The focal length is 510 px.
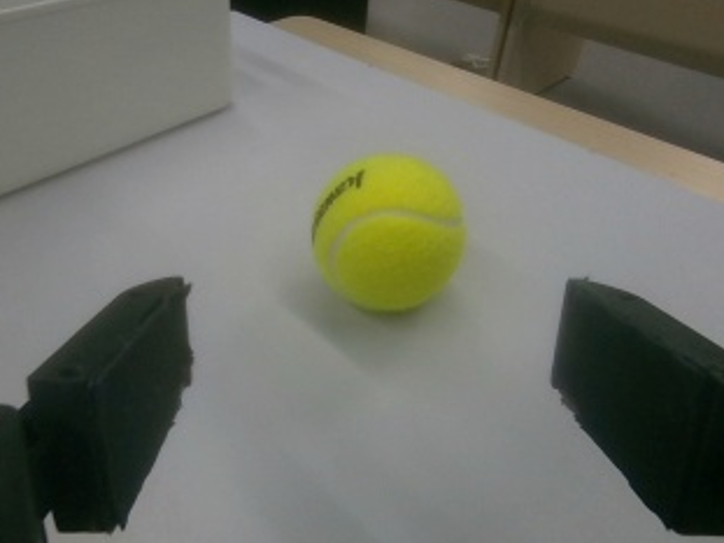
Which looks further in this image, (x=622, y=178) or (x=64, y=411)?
(x=622, y=178)

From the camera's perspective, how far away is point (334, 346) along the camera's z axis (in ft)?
0.721

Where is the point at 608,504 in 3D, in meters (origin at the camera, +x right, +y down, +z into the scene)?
(0.085, 0.080, 0.179)

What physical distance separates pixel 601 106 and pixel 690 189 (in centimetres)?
190.3

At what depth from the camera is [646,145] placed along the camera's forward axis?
15.72 inches

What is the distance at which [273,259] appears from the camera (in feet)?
0.844

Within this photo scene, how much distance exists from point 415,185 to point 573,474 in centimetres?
12.0

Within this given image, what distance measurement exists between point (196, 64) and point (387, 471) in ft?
0.924

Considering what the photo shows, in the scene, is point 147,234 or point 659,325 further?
point 147,234

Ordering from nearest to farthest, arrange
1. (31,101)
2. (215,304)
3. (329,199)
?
(329,199) → (215,304) → (31,101)

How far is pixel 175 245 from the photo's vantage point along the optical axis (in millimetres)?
260

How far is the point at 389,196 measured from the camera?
194mm

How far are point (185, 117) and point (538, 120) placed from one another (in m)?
0.282

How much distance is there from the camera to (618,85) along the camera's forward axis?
2126 millimetres

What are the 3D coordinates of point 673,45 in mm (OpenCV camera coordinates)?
(837, -610, 1420)

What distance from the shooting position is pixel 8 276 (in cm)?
23.6

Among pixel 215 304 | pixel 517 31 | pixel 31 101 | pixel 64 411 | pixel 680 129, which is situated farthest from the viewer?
pixel 680 129

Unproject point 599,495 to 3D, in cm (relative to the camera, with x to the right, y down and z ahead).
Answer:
(8.2, 7.8, 18.1)

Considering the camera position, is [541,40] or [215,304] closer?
[215,304]

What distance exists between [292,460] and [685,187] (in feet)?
1.070

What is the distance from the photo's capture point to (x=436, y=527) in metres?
0.169

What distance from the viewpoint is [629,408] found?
0.268 ft

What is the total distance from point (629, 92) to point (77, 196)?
2.283 m
